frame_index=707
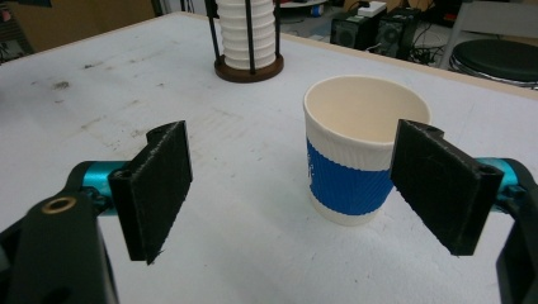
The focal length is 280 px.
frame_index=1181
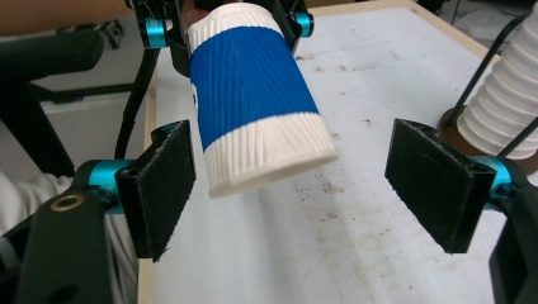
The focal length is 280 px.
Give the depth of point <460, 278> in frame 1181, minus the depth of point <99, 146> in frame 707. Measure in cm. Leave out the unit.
-7.7
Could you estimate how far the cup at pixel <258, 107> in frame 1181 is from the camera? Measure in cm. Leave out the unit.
11.4
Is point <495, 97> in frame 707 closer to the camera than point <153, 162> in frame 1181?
no
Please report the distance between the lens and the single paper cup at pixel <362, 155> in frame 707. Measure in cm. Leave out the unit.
15.0
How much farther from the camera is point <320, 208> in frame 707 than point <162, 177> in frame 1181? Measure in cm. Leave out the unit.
13.3
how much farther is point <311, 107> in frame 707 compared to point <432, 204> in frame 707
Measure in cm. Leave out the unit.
10.4
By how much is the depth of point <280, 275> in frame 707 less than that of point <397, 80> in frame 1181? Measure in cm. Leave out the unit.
21.7
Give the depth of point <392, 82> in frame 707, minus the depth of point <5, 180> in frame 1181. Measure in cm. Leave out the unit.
-11.1
